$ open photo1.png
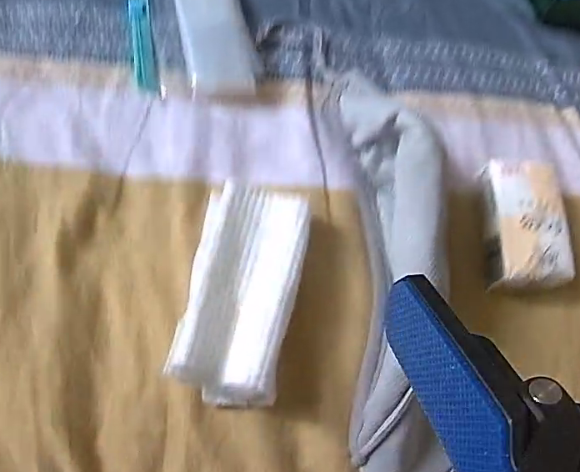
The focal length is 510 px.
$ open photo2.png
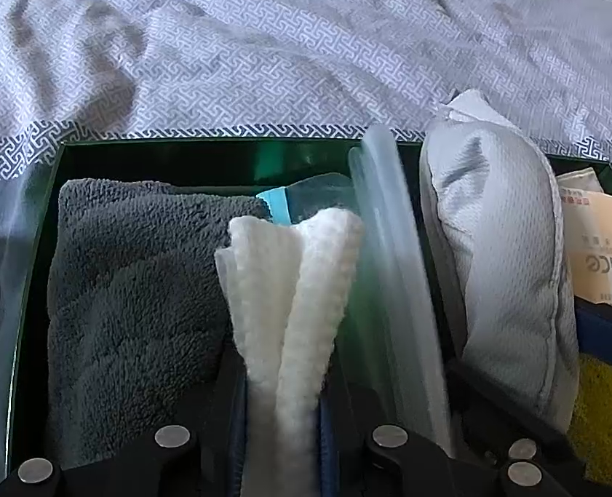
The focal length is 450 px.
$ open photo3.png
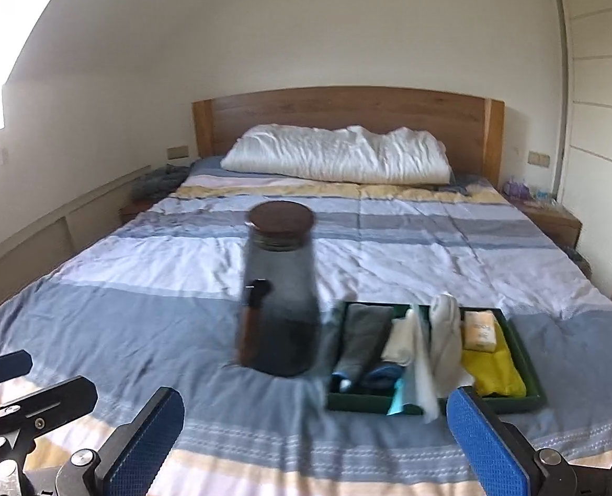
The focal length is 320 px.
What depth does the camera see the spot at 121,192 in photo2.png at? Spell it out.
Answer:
thirteen centimetres
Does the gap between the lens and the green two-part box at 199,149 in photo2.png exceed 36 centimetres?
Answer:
no
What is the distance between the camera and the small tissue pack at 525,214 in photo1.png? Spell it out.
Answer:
twenty-seven centimetres
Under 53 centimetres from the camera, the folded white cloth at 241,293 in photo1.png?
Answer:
yes
